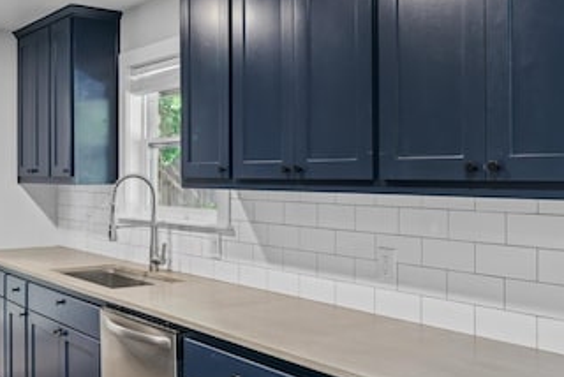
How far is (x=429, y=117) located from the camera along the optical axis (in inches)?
81.4

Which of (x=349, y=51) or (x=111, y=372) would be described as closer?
(x=349, y=51)

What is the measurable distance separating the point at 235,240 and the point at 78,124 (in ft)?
4.45

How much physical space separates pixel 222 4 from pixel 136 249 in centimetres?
177

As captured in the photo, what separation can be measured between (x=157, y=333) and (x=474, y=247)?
1.16 metres

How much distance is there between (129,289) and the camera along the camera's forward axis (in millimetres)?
3039

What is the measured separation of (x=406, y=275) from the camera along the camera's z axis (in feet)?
8.38

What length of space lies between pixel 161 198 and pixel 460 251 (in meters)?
1.98

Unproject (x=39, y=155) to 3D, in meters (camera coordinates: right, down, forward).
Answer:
(-1.59, -0.21, 4.35)

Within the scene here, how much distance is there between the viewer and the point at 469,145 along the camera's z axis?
6.49 ft

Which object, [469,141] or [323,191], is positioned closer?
[469,141]

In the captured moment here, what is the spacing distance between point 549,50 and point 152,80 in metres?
2.52

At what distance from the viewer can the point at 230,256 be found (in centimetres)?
333

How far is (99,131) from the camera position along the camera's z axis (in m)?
4.07

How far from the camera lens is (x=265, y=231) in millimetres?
3135

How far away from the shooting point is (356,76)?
227cm

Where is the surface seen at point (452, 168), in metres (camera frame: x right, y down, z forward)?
(0.46, -0.06, 2.02)

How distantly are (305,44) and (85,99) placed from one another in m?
2.01

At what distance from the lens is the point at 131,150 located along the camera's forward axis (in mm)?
4067

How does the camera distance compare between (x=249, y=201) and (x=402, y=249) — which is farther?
(x=249, y=201)

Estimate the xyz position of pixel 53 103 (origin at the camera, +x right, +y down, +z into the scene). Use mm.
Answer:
(-1430, -537, 4161)

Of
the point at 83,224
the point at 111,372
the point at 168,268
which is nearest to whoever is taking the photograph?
the point at 111,372

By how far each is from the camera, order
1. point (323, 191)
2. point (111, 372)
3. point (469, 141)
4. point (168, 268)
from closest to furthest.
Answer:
1. point (469, 141)
2. point (323, 191)
3. point (111, 372)
4. point (168, 268)
